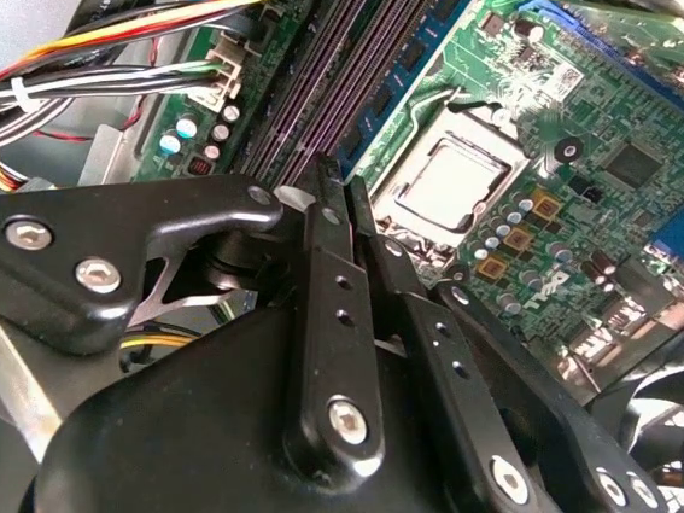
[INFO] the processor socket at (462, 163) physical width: 2 inches.
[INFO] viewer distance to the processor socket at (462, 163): 8 inches.
